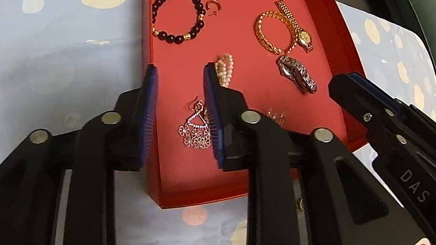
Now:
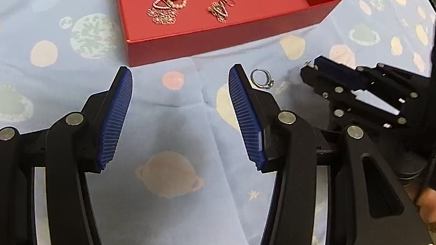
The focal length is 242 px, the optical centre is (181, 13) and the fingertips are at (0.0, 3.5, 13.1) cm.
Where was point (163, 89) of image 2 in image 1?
[182, 224]
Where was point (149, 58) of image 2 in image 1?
[176, 201]
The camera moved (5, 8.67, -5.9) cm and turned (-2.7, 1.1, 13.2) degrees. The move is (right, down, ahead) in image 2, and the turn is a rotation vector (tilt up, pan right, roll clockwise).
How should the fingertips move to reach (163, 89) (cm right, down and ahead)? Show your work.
Same point in image 1: (182, 224)
Lens distortion: too large to triangulate
Estimated depth ≈ 20.2 cm
Right of the camera ≈ -1.6 cm
Down from the camera ≈ 6.6 cm
From the fingertips = (right, down, depth) - fingertips = (-1.6, 6.6, 20.2) - (0.0, 3.5, 13.1) = (-1.6, 3.1, 7.1) cm
Is that point where the fingertips would close? no
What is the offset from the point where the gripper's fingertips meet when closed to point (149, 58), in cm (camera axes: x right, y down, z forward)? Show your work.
Same point in image 1: (176, 201)
Lens distortion: too large to triangulate
Estimated depth ≈ 20.1 cm
Right of the camera ≈ -2.8 cm
Down from the camera ≈ 3.8 cm
From the fingertips = (right, down, depth) - fingertips = (-2.8, 3.8, 20.1) - (0.0, 3.5, 13.1) = (-2.8, 0.3, 7.0) cm
Is that point where the fingertips would close? no
